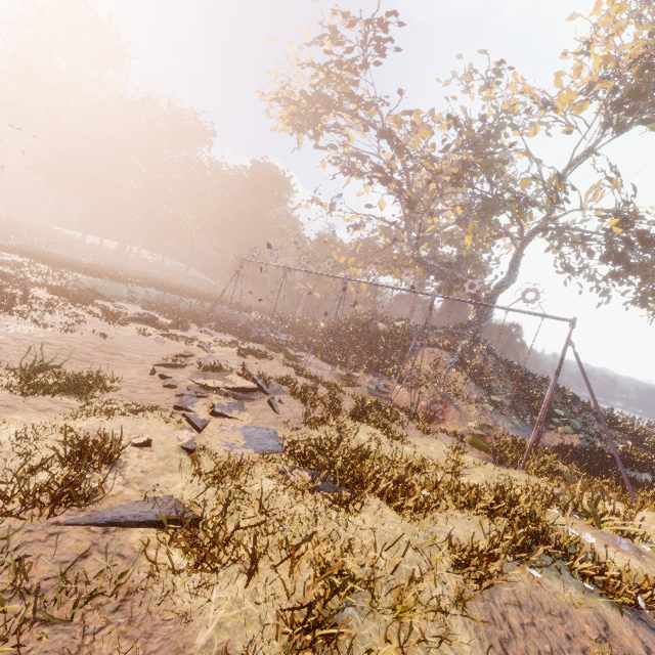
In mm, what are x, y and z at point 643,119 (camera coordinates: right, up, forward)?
(25337, 16713, 26281)

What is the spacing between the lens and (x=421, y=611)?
369cm

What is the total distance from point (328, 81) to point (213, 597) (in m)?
29.6

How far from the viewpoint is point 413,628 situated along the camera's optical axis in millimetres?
3811

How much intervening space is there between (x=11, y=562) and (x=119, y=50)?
8490 centimetres

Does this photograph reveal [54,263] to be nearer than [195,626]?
No

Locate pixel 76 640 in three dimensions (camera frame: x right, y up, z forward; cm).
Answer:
(-227, -282, 295)

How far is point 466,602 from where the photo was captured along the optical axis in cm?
451

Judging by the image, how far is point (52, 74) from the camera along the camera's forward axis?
208 feet

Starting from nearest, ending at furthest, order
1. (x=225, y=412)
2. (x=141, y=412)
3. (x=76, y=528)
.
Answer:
(x=76, y=528) < (x=141, y=412) < (x=225, y=412)

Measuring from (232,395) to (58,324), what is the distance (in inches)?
301

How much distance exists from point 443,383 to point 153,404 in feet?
57.6

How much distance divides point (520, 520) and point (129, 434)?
27.2ft

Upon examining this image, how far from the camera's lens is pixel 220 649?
302 centimetres

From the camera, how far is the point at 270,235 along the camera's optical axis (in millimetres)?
66188

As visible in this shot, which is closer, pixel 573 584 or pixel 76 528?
pixel 76 528

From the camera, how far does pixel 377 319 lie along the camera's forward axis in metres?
27.9

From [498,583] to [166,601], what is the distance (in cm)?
481

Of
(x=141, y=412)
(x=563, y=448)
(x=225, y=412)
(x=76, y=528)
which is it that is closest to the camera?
(x=76, y=528)

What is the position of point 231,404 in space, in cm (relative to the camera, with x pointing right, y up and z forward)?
(-300, -242, 1027)

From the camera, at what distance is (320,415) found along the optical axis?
36.1 feet

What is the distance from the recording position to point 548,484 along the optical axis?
11.2 m
